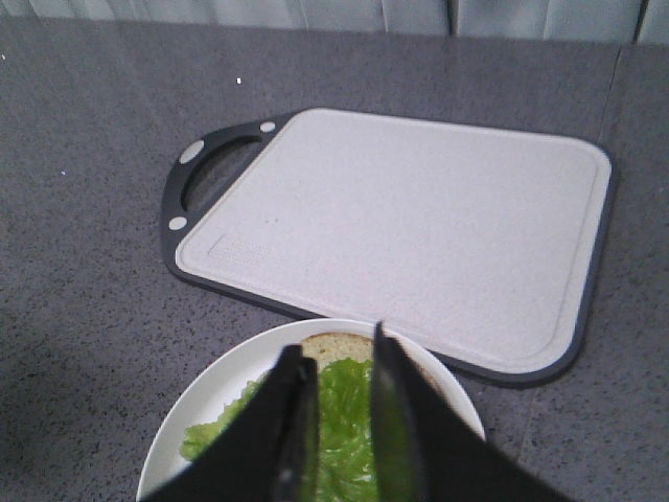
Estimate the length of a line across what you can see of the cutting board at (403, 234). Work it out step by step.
Physical size ≈ 35.7 cm
Edge pixels: (166, 188), (594, 271)
Apparent size = √((594 - 166)² + (271 - 188)²) = 436 px
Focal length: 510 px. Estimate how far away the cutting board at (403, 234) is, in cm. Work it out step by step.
Depth = focal length · physical size / apparent size = 510 · 35.7 / 436 = 41.8 cm
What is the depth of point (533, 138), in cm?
45.1
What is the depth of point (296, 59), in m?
0.658
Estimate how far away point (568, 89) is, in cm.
50.9
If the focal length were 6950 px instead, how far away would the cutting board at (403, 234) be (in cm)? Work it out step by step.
Depth = focal length · physical size / apparent size = 6950 · 35.7 / 436 = 569.1 cm
